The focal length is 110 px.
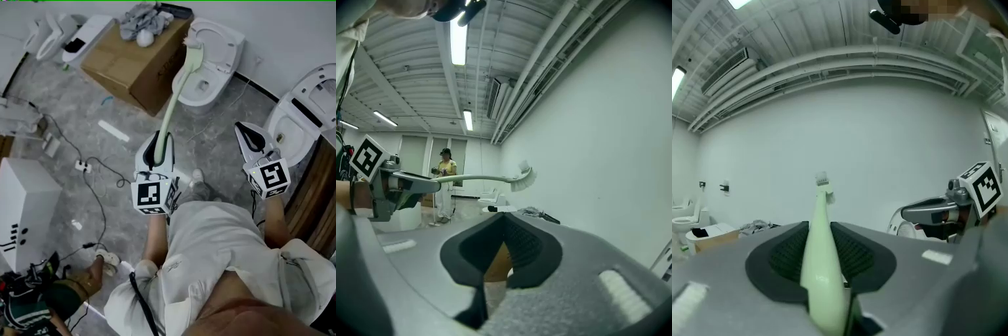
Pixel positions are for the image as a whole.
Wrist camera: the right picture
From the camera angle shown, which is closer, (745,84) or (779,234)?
(779,234)

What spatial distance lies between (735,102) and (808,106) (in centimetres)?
142.4

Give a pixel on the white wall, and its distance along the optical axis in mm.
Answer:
(887, 148), 1122 mm

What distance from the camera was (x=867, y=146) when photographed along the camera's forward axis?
1135 mm

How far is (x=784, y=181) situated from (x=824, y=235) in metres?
1.18

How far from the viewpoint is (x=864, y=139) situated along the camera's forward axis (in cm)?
114.9

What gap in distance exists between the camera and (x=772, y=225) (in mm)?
983

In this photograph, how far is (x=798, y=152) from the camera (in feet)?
3.80

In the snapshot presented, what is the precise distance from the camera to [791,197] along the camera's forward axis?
42.01 inches

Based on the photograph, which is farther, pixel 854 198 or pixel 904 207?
pixel 854 198

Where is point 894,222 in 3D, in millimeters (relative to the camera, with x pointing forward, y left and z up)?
(887, -504, -472)

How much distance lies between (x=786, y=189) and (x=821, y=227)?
115.0cm

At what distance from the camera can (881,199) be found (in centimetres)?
103.0

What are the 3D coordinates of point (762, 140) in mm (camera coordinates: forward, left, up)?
(1225, 1034, 384)

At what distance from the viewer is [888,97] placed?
123.6 cm

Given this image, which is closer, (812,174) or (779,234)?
(779,234)

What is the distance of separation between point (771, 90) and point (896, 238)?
201.4 cm

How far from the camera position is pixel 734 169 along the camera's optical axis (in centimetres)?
117.8
